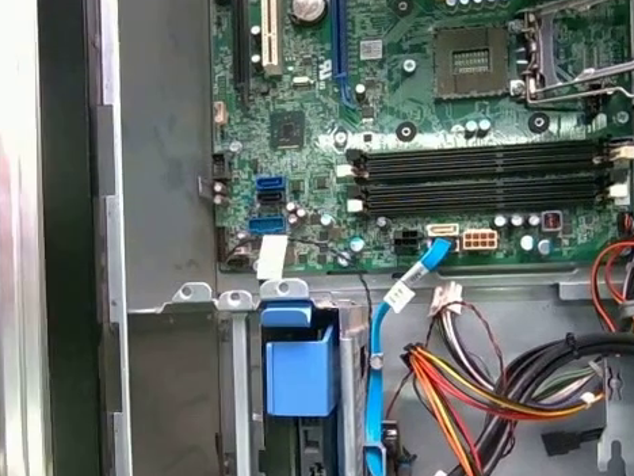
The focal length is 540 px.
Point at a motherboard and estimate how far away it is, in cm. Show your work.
Location: (392, 111)
Edges: (214, 124), (633, 124)
Span in pixels = 633 − 214 = 419 px
Real span ≈ 24.6 cm
Distance from the camera = focal length × real span ÷ span in pixels = 540 × 24.6 ÷ 419 = 31.7 cm
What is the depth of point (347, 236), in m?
0.327
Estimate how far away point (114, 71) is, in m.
0.189
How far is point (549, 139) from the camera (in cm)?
30.8
